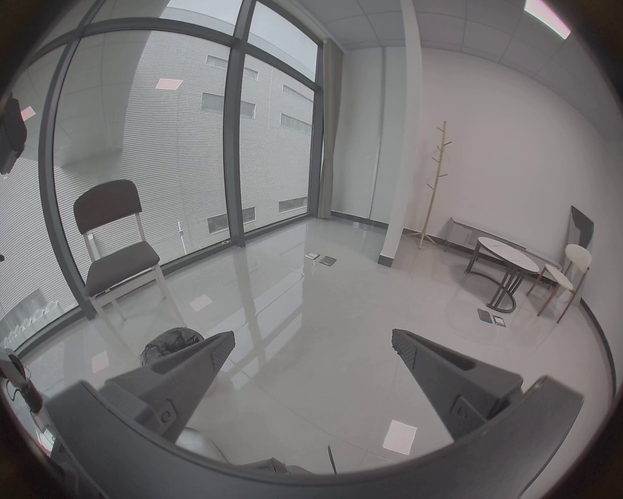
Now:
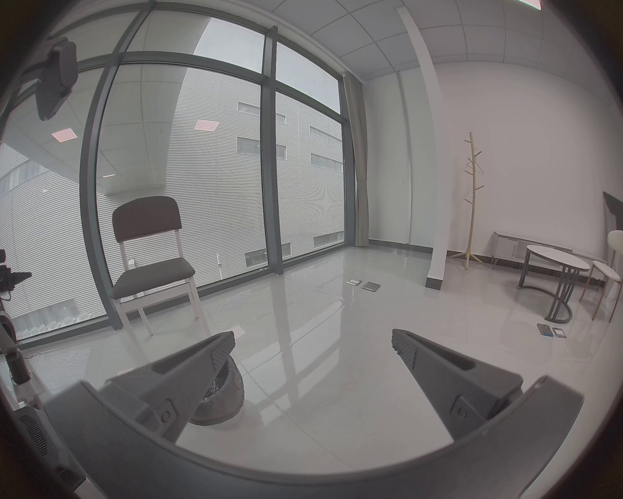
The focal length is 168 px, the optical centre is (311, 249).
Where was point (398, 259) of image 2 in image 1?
[356, 233]
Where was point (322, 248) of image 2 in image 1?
[284, 218]
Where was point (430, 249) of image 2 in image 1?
[386, 226]
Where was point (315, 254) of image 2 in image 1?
[278, 225]
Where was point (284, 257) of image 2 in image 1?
[246, 228]
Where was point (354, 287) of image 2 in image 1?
[313, 260]
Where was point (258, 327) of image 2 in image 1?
[222, 302]
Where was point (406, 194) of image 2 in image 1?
[371, 171]
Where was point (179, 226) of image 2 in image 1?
[140, 209]
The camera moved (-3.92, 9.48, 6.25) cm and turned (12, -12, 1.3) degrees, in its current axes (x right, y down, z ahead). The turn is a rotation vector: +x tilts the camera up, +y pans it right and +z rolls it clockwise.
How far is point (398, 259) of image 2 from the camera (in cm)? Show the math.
Match in image 1: (356, 233)
Lens distortion: small
With the camera's turn undone = (356, 233) rotated by (-12, 12, -1.3) degrees = (397, 267)
Disparity in y = 267 − 259 = 8 px, too small to triangulate
Depth ≈ 203.7 cm
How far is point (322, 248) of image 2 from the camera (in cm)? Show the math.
Match in image 1: (284, 218)
Lens distortion: small
With the camera's turn undone = (284, 218) rotated by (-12, 12, -1.3) degrees = (319, 254)
Disparity in y = 254 − 248 = 6 px, too small to triangulate
Depth ≈ 236.6 cm
